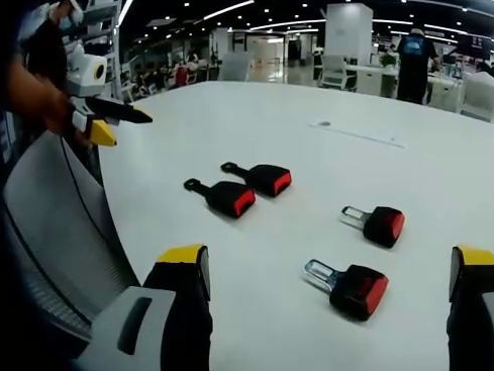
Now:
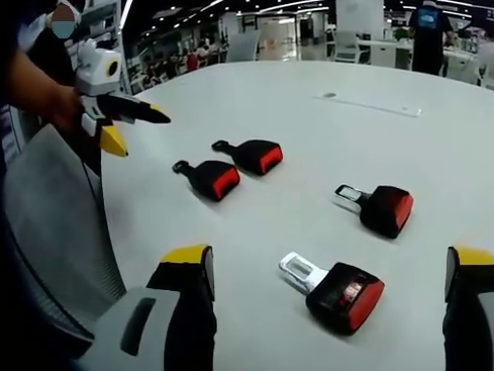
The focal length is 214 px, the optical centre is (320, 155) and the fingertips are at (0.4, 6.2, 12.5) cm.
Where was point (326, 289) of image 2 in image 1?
[344, 286]
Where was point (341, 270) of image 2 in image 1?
[355, 270]
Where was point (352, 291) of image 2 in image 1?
[366, 284]
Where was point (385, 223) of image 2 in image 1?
[383, 236]
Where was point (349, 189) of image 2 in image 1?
[352, 209]
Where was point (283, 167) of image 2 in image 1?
[292, 190]
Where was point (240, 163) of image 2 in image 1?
[253, 185]
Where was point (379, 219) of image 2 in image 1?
[378, 233]
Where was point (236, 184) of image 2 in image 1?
[252, 204]
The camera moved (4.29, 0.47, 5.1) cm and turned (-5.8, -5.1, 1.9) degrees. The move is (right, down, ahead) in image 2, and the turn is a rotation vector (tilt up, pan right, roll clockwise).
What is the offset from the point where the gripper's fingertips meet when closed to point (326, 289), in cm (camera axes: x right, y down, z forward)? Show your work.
Match in image 1: (344, 286)
Lens distortion: too large to triangulate
Estimated depth ≈ 14.1 cm
Right of the camera ≈ 0.4 cm
Down from the camera ≈ 10.2 cm
From the fingertips = (right, down, depth) − fingertips = (0.4, 10.2, 14.1) − (0.4, 6.2, 12.5) = (0.0, 4.0, 1.6) cm
Between the fingers? no
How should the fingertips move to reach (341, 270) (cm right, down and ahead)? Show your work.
Match in image 1: (355, 270)
Lens distortion: too large to triangulate
Estimated depth ≈ 15.4 cm
Right of the camera ≈ 1.7 cm
Down from the camera ≈ 9.2 cm
From the fingertips = (right, down, depth) − fingertips = (1.7, 9.2, 15.4) − (0.4, 6.2, 12.5) = (1.3, 3.0, 2.9) cm
Between the fingers? no
